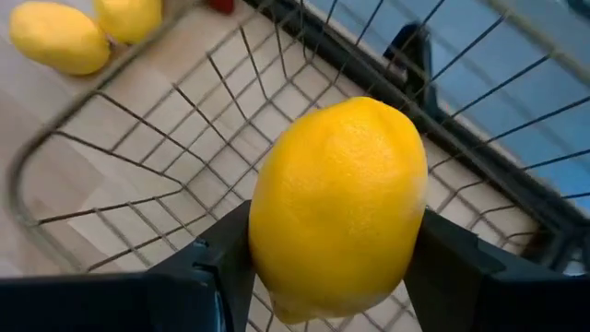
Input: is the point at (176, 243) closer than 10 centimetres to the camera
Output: no
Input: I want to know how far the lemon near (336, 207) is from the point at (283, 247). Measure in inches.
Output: 0.7 inches
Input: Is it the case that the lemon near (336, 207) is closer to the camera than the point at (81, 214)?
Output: yes
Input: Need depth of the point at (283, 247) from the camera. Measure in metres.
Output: The camera is 0.076 metres from the point at (283, 247).
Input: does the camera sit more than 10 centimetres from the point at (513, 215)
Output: yes
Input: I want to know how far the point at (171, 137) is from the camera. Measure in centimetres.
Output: Roughly 24.8 centimetres.
